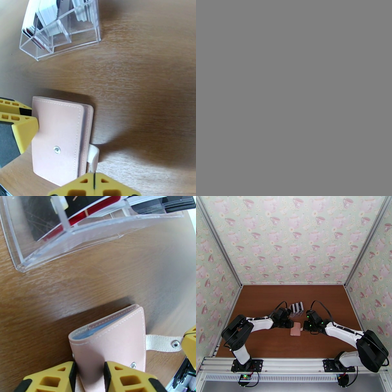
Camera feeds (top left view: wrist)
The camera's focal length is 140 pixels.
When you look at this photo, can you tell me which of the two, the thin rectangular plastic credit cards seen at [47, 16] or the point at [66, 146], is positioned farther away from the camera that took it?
point at [66, 146]

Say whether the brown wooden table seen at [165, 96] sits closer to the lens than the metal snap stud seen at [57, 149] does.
yes

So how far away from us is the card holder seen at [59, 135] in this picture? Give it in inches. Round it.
5

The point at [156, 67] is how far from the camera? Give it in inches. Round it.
4

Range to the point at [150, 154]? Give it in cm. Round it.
12

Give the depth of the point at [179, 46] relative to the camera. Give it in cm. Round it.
10

